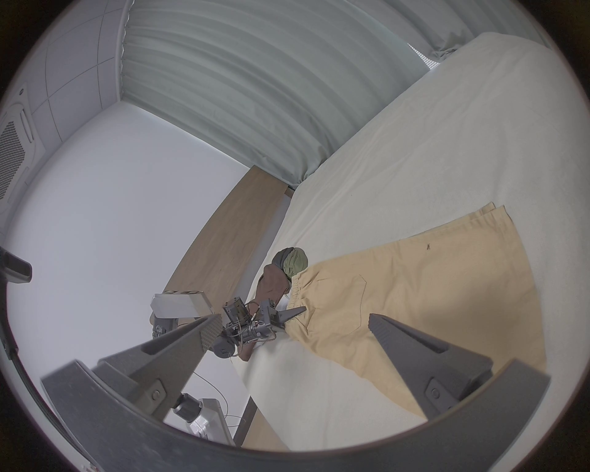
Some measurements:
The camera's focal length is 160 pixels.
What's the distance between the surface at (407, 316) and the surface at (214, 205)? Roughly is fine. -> Looks like 50 inches.
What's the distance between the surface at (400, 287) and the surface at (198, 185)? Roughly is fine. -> Looks like 55 inches.
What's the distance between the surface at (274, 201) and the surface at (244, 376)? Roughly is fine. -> Looks like 49 inches.
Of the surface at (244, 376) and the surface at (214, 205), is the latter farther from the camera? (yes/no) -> Yes.
